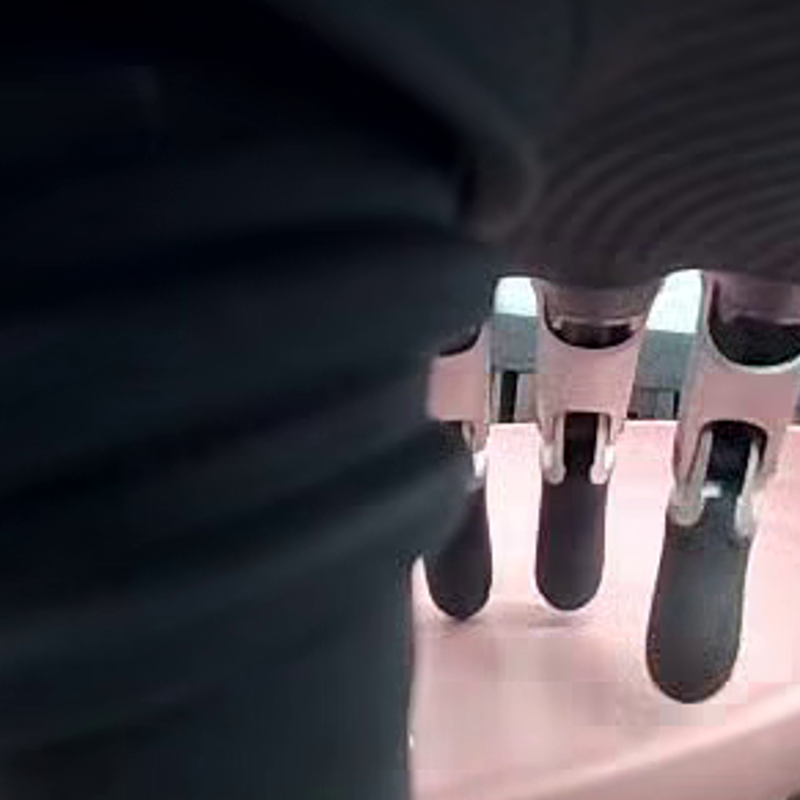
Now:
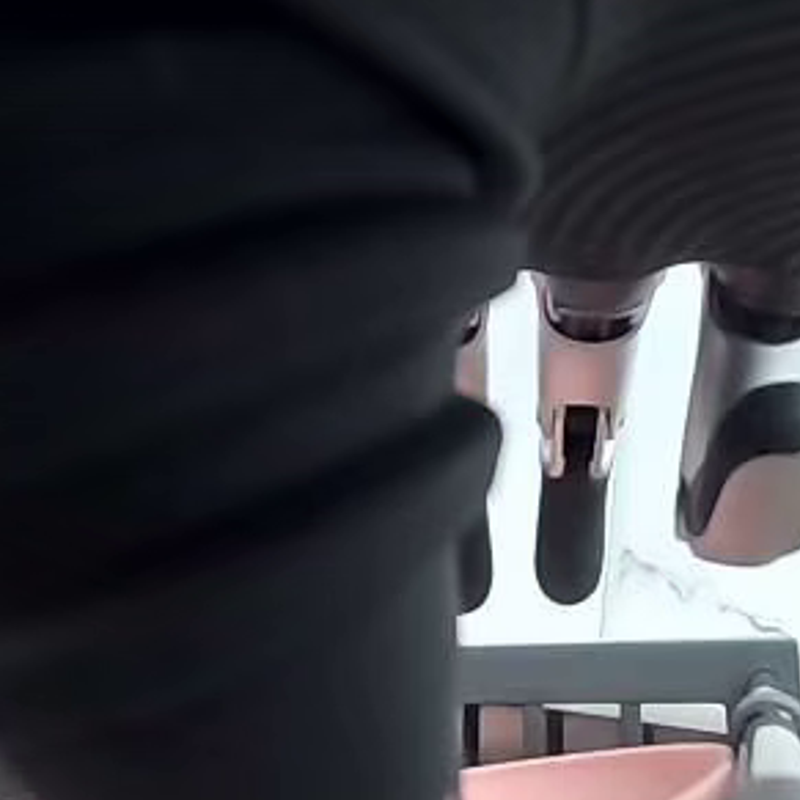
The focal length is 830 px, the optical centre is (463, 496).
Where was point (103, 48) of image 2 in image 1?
on the gripper
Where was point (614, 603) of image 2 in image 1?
hidden
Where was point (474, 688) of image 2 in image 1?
hidden
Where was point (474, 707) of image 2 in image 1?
hidden
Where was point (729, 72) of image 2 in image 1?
on the gripper
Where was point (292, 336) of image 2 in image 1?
on the gripper
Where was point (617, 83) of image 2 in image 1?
on the gripper
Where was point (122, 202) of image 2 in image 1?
on the gripper
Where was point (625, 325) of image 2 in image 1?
on the gripper
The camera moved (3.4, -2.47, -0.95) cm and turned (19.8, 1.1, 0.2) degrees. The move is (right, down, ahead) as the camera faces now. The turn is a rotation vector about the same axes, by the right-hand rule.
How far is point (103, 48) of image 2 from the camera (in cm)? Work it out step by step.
Same point in image 1: it moves with the camera, so can't triangulate
Depth by eye ≈ 4.4 cm
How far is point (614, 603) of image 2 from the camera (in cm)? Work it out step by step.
Same point in image 1: hidden, so can't triangulate
Depth by eye ≈ 43.2 cm
